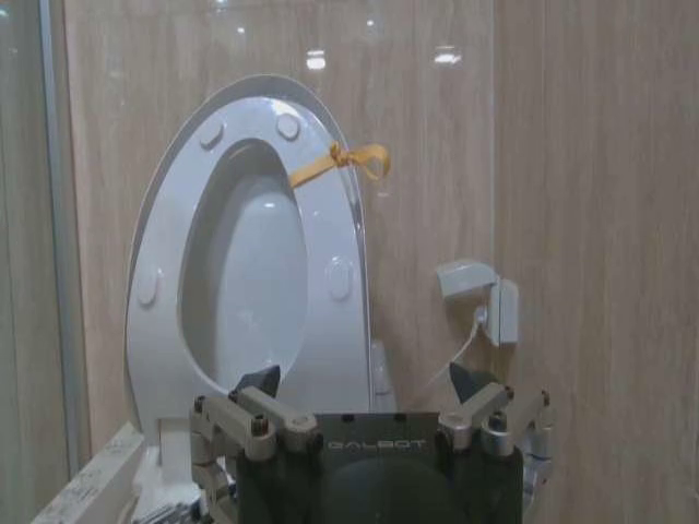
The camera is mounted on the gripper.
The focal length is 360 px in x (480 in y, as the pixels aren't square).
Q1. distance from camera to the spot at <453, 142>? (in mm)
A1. 845mm

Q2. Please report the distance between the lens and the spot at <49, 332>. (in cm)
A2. 82.5cm

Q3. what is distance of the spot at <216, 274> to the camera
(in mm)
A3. 600mm

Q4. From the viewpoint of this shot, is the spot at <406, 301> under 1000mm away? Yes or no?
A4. Yes

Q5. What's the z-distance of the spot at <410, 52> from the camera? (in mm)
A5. 838mm

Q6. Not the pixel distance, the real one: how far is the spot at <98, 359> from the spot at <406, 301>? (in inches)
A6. 30.1in

